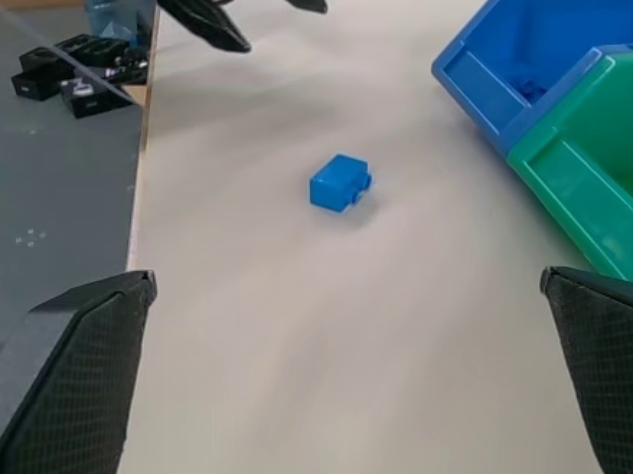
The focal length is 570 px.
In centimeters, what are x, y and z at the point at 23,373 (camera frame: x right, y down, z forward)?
(-3.3, 1.5, 6.5)

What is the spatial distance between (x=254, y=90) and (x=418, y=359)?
260 mm

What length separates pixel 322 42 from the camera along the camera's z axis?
19.15 inches

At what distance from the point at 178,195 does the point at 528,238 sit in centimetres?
18.1

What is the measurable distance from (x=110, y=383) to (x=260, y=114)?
1.037 feet

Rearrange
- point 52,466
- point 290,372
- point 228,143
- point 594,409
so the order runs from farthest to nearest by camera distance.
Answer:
point 228,143, point 290,372, point 594,409, point 52,466

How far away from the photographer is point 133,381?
0.09 metres

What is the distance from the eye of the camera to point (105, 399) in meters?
0.08

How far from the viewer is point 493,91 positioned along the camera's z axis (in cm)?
30.9

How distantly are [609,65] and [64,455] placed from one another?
0.868ft

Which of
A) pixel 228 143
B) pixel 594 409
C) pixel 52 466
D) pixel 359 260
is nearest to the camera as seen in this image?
pixel 52 466

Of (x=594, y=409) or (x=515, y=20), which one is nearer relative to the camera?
(x=594, y=409)

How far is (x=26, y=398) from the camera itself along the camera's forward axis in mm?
61

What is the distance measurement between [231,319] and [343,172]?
0.10 meters

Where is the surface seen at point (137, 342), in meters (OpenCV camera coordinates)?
(-0.029, 0.017, 0.093)

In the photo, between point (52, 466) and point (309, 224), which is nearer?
point (52, 466)

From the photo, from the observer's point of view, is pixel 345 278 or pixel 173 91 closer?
pixel 345 278

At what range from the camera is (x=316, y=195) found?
295 mm

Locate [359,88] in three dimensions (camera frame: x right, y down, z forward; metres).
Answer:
(0.031, -0.107, 0.411)

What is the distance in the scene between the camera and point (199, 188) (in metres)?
0.31

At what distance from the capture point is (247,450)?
0.19m

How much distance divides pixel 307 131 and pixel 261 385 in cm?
19.4

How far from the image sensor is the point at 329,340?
22.7 cm
